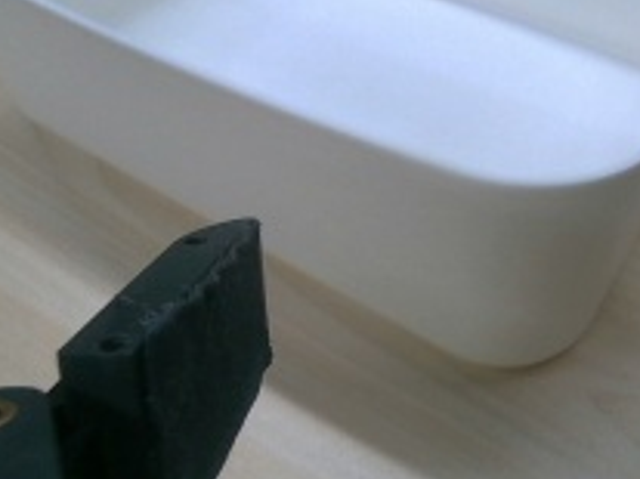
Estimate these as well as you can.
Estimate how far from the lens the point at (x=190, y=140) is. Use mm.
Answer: 211
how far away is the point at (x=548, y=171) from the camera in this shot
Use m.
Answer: 0.253
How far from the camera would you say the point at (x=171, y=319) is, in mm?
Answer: 74
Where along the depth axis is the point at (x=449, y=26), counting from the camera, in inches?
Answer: 12.4
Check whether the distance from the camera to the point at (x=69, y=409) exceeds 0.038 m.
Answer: yes
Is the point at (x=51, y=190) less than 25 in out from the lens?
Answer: yes
